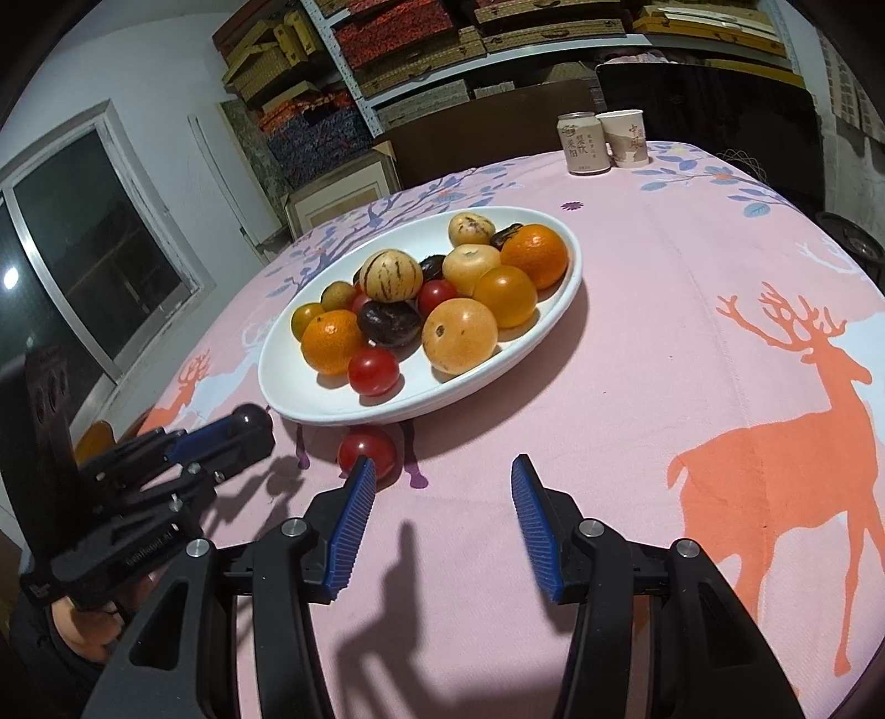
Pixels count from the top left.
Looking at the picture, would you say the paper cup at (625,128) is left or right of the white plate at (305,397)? Right
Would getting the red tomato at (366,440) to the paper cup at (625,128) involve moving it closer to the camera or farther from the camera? Farther
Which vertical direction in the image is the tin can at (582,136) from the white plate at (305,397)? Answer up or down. Up
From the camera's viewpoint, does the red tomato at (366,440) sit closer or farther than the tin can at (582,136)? Closer
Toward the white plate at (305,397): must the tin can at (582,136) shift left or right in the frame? Left
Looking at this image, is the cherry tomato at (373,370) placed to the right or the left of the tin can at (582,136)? Left
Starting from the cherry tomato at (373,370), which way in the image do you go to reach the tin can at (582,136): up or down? Up
